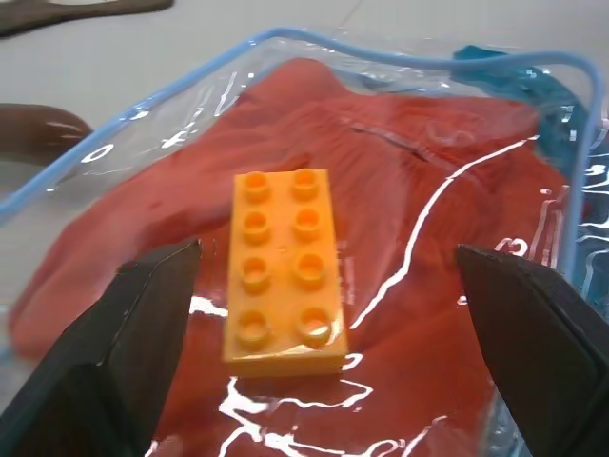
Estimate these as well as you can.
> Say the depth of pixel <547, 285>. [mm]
Around 70 mm
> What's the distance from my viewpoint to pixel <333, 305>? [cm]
Around 10.0 cm
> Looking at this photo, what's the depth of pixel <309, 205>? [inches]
Around 4.7 in
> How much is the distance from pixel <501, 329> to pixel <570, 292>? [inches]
Around 0.6 in
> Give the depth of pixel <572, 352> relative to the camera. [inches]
Around 2.4 in
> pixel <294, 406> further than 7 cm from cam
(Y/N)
Y
